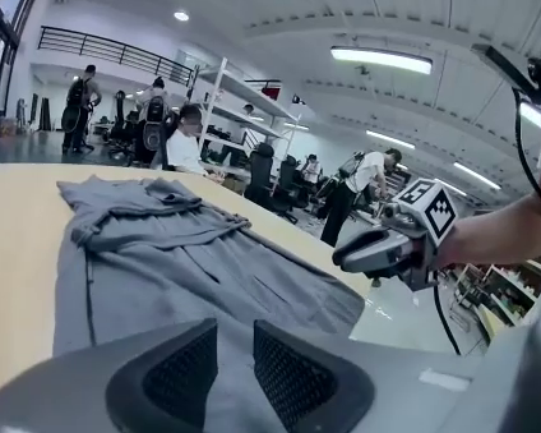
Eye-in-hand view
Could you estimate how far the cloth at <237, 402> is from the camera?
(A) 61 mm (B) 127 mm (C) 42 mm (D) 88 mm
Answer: (B)
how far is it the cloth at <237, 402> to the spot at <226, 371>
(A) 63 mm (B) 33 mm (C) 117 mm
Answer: (B)
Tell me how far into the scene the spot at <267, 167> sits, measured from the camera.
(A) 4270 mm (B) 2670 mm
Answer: (B)
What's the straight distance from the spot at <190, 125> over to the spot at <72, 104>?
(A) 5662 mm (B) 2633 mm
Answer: (B)
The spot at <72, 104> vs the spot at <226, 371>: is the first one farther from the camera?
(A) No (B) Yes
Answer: (B)
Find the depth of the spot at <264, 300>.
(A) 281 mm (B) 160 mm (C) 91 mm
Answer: (A)
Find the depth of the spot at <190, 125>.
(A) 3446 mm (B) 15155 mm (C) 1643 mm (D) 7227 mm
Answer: (C)
